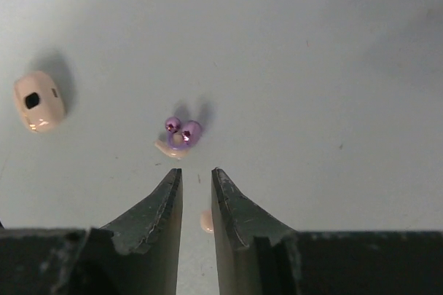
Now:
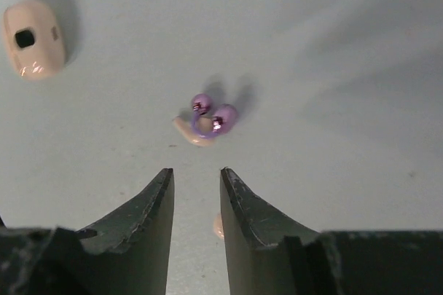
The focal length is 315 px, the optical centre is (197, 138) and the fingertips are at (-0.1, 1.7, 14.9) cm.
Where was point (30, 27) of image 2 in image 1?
[35, 91]
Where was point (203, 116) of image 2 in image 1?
[175, 134]
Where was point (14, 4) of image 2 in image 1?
[21, 77]
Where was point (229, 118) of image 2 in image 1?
[194, 131]
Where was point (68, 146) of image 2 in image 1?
[75, 183]
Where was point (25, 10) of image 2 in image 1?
[30, 79]
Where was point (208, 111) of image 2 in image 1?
[179, 129]
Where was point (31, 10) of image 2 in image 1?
[35, 78]
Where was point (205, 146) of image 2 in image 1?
[181, 157]
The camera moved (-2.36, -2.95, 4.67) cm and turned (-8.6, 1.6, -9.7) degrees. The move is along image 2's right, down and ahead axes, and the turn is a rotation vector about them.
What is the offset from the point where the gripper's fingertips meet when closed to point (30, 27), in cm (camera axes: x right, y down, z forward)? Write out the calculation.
In image 1: (35, 91)
Lens distortion: small
Corrected for the turn = (35, 91) rotated by (8.6, -1.6, 9.7) degrees = (32, 11)
Disparity in y = 11 - 27 = -16 px
Pixels from centre = 11 - 138 = -127 px
Depth = (focal length * move down - pixels from centre * move ahead) / disparity = (315 * (-2.95) - (-127) * 4.67) / (-16) = (-929.25 - (-593.09)) / (-16) = -336.16 / (-16) = 21.0 cm
Right of the camera ≈ -11.3 cm
Down from the camera ≈ -7.5 cm
Offset = (right, down, depth) - fingertips = (-11.3, -7.5, 21.0) - (-0.1, 1.7, 14.9) = (-11.2, -9.2, 6.1) cm
Between the fingers? no
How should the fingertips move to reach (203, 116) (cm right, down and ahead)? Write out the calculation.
In image 1: (175, 134)
Lens distortion: small
Corrected for the turn = (175, 134) rotated by (8.6, -1.6, 9.7) degrees = (171, 82)
Disparity in y = 82 - 116 = -34 px
Pixels from centre = 82 - 138 = -56 px
Depth = (focal length * move down - pixels from centre * move ahead) / disparity = (315 * (-2.95) - (-56) * 4.67) / (-34) = (-929.25 - (-261.52)) / (-34) = -667.73 / (-34) = 19.6 cm
Right of the camera = (x - centre x) * depth / focal length = (203 - 197) * 19.6 / 315 = 0.4 cm
Down from the camera = (y - centre y) * depth / focal length = (116 - 138) * 19.6 / 315 = -1.4 cm
Offset = (right, down, depth) - fingertips = (0.4, -1.4, 19.6) - (-0.1, 1.7, 14.9) = (0.5, -3.1, 4.7) cm
Between the fingers? no
